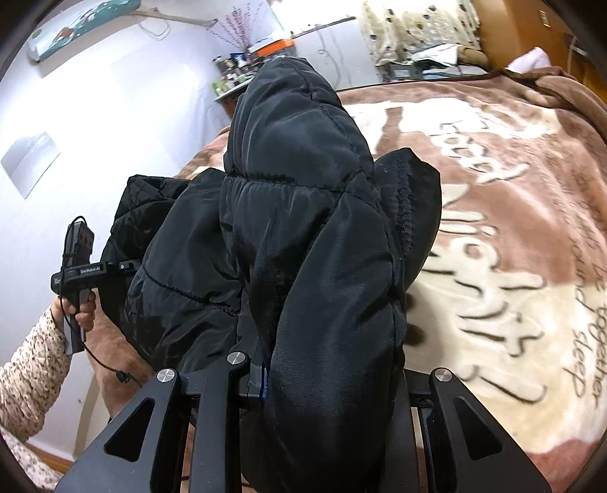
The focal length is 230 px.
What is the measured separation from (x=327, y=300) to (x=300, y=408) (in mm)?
34

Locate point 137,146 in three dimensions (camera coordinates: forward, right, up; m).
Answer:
(1.203, -1.148, 0.755)

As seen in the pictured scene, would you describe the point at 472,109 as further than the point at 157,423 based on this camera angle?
Yes

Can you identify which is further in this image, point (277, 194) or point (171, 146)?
point (171, 146)

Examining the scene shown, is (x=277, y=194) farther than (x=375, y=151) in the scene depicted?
No

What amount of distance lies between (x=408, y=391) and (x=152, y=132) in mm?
1902

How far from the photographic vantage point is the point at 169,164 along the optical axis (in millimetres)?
1464

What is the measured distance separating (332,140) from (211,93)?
219.4cm

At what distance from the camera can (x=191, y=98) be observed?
4.772ft

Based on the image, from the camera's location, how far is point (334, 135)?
89 millimetres

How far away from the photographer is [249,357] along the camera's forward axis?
8.0 cm

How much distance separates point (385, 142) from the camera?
497mm

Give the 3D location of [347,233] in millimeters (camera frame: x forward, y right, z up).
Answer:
(75, 15, 7)

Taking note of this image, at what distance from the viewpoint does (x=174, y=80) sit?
1.281m

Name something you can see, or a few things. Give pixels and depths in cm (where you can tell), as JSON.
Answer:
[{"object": "plush brown-and-cream blanket", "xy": [493, 227], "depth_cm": 26.6}, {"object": "speckled knit sleeve", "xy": [34, 364]}]

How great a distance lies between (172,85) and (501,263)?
7.062 ft

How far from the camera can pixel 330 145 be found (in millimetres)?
87

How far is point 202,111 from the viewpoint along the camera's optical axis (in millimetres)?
1577
